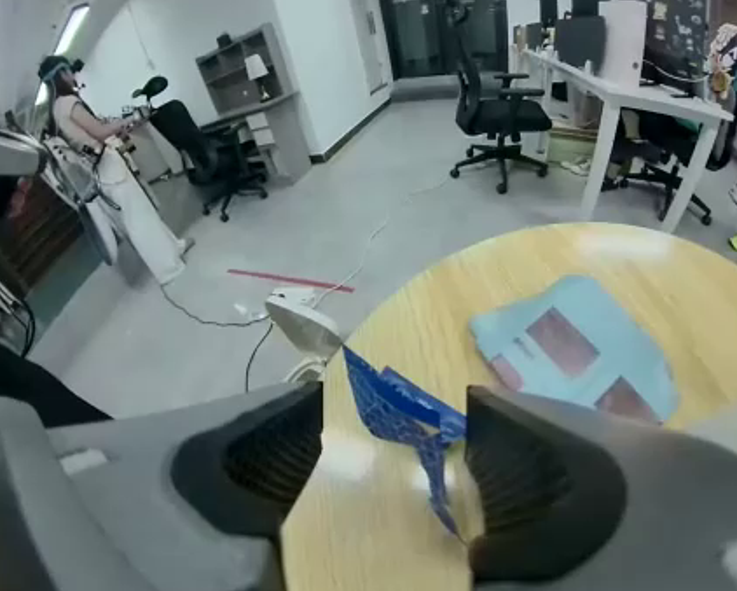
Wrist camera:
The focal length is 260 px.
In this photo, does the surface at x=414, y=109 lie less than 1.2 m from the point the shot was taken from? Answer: No
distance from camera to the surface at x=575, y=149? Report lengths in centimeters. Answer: Approximately 133.3 cm
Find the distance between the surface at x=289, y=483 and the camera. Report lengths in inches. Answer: Approximately 3.1 in
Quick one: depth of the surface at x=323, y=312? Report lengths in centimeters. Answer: Approximately 118.1 cm
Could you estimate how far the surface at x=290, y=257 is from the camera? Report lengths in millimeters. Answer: Approximately 1469 mm
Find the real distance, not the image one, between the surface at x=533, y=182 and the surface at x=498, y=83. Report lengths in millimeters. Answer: Approximately 2656 mm
